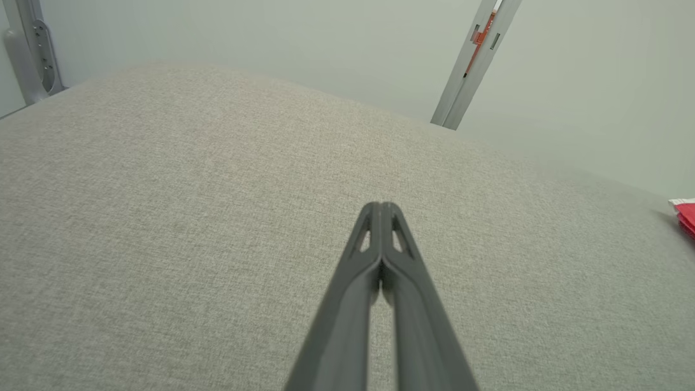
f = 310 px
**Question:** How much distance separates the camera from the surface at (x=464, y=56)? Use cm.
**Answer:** Approximately 69.0 centimetres.

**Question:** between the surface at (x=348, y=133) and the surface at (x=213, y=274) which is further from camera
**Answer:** The surface at (x=348, y=133).

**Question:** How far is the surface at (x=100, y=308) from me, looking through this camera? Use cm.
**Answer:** Approximately 17.1 centimetres.

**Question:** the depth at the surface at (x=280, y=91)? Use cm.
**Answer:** Approximately 42.2 centimetres.

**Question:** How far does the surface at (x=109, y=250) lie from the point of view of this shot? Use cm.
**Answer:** Approximately 19.5 centimetres.

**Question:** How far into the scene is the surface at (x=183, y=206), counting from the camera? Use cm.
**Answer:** Approximately 23.0 centimetres.

